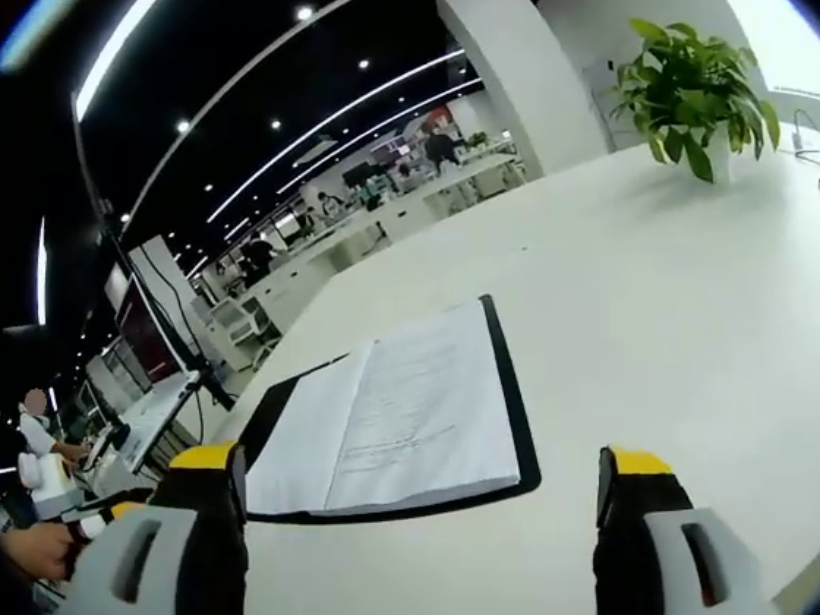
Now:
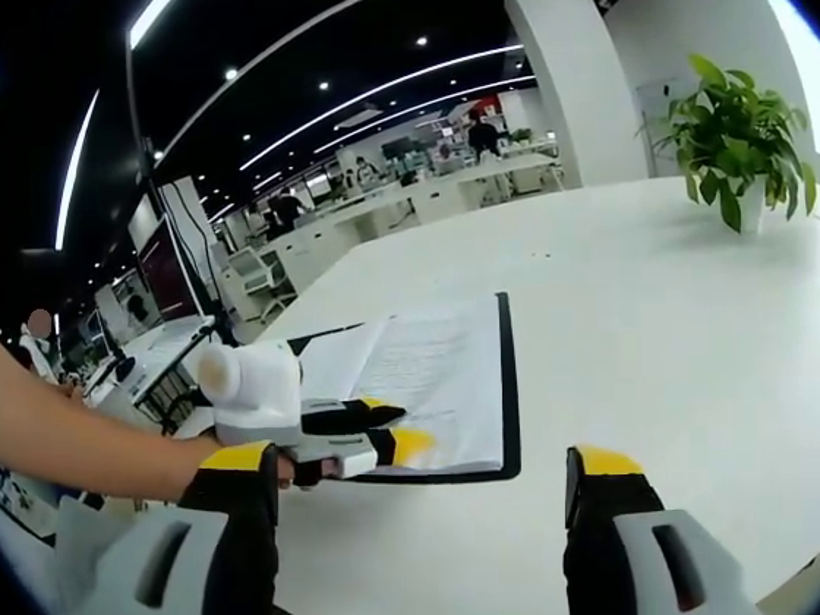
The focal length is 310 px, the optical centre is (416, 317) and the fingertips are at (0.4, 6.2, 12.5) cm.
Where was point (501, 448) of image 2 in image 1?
[515, 461]
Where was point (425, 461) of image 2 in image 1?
[436, 488]
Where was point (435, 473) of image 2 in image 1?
[450, 499]
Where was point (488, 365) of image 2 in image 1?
[484, 373]
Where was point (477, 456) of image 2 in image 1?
[491, 473]
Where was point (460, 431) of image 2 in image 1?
[467, 448]
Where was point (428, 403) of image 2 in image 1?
[428, 424]
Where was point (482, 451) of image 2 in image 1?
[495, 467]
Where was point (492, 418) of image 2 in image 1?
[499, 429]
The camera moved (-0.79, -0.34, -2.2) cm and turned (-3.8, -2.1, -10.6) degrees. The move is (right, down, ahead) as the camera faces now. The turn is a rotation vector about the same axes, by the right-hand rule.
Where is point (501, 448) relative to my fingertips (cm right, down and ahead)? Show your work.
Match in image 1: (515, 461)
Lens distortion: too large to triangulate
Depth by eye ≈ 23.7 cm
Right of the camera ≈ 7.1 cm
Down from the camera ≈ 11.1 cm
Offset = (right, down, depth) - fingertips = (7.1, 11.1, 23.7) - (0.4, 6.2, 12.5) = (6.7, 4.9, 11.2) cm
Between the fingers? no
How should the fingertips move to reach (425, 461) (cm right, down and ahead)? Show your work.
Match in image 1: (436, 488)
Lens distortion: too large to triangulate
Depth by eye ≈ 25.2 cm
Right of the camera ≈ 0.8 cm
Down from the camera ≈ 12.8 cm
Offset = (right, down, depth) - fingertips = (0.8, 12.8, 25.2) - (0.4, 6.2, 12.5) = (0.4, 6.6, 12.7) cm
Between the fingers? no
